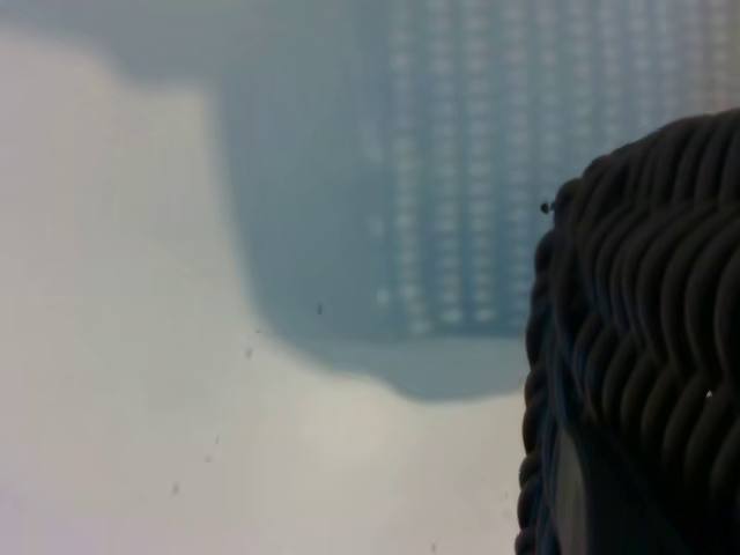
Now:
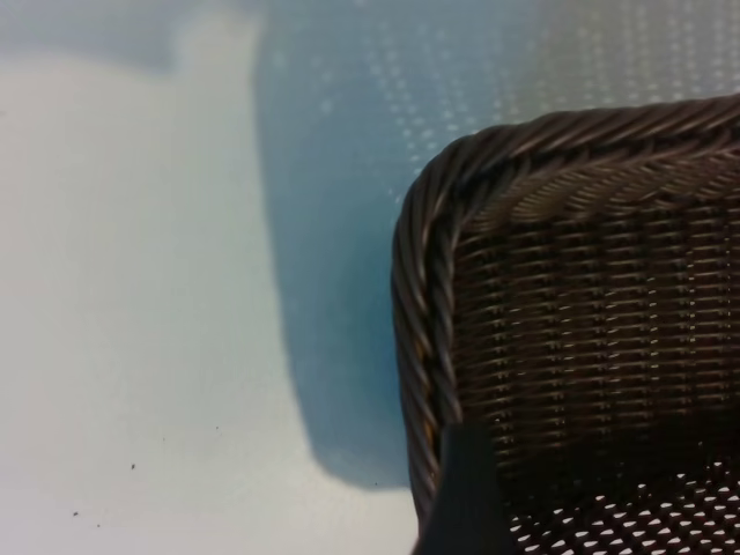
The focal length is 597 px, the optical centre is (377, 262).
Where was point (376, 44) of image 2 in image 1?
out of view
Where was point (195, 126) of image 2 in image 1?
out of view
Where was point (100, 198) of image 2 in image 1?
out of view
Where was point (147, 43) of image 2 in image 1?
out of view
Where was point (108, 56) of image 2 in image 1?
out of view
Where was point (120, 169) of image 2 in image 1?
out of view
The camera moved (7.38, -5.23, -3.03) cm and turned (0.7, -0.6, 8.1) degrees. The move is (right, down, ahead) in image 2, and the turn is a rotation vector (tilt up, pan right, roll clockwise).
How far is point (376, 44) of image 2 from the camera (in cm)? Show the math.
Same point in image 1: out of view, so can't triangulate
Depth ≈ 20.2 cm
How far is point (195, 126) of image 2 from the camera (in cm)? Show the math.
Same point in image 1: out of view, so can't triangulate
Depth ≈ 19.5 cm
